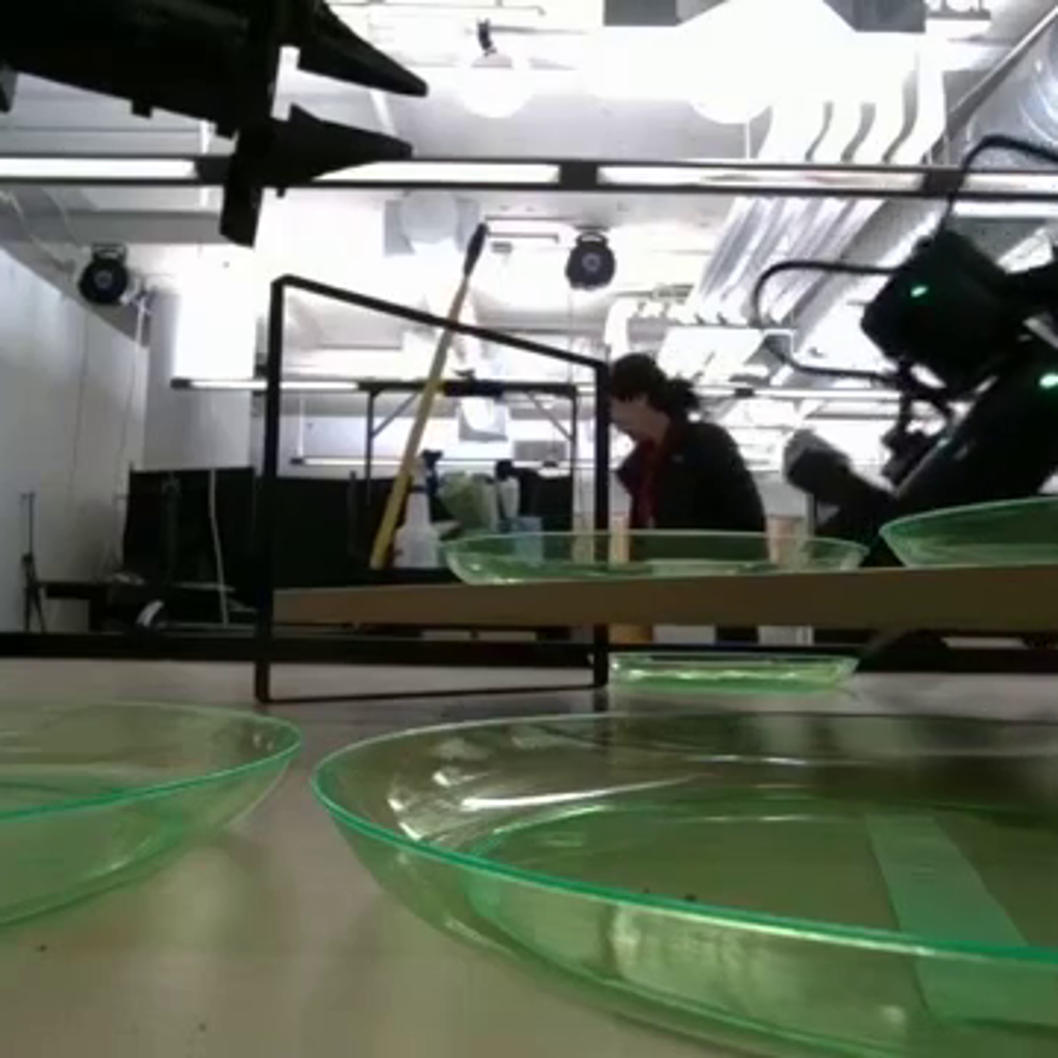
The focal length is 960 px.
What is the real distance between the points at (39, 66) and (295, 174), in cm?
13.0
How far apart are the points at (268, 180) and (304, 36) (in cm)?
8.9
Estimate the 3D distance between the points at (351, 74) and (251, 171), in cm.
8.1
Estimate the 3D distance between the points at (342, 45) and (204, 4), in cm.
7.1
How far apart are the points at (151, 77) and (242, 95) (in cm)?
6.0
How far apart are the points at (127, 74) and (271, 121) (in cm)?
7.9
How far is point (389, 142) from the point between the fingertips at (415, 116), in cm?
2.1
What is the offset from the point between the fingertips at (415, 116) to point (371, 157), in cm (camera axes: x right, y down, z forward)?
-2.5, 2.2, 0.3
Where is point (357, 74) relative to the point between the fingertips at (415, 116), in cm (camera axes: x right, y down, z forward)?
-2.6, -0.4, -4.1
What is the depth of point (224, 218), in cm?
54.8
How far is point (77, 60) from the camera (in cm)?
47.2
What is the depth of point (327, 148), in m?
0.529
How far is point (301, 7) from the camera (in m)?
0.476
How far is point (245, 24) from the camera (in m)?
0.487
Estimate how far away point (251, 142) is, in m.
0.521
